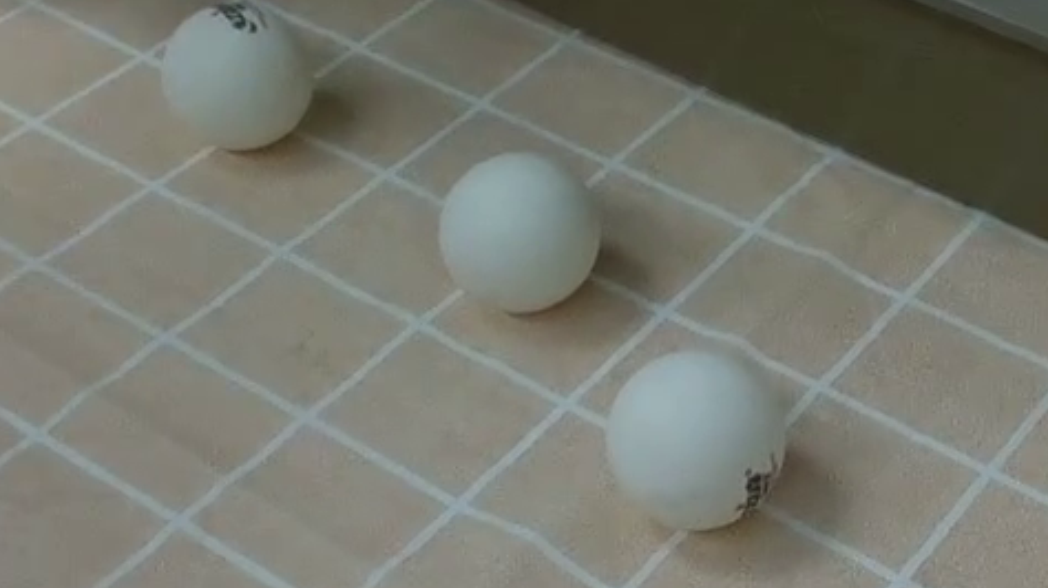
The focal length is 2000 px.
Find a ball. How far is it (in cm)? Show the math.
Pixel: (695, 429)
Endpoints: (696, 352), (696, 531)
Apparent size = 531 − 352 = 179 px
True size ≈ 3.9 cm
Distance = focal length × true size ÷ apparent size = 2000 × 3.9 ÷ 179 = 43.6 cm
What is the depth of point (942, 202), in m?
0.54
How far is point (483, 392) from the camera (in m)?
0.48
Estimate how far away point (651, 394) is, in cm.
43.8
